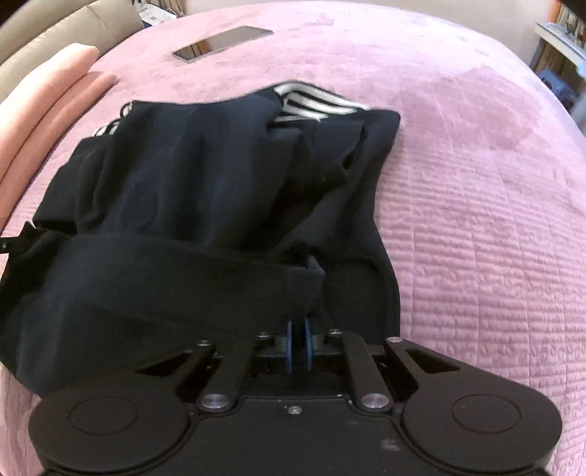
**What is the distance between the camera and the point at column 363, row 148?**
23.4 cm

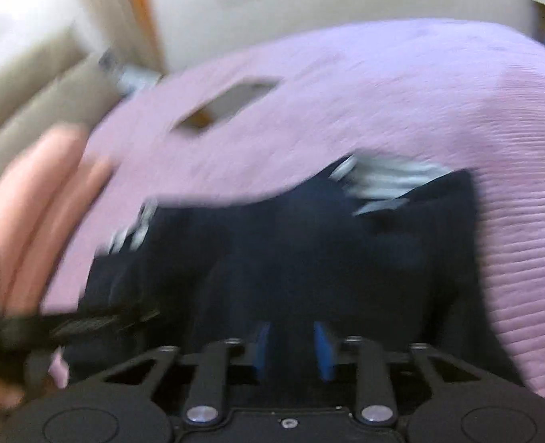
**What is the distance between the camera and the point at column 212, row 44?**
163.4 cm

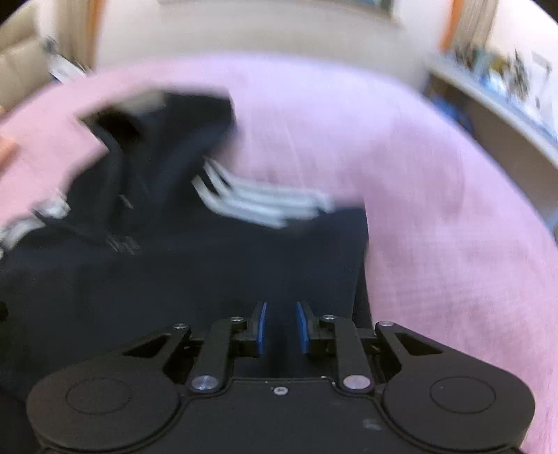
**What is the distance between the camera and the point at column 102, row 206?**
22.5 cm

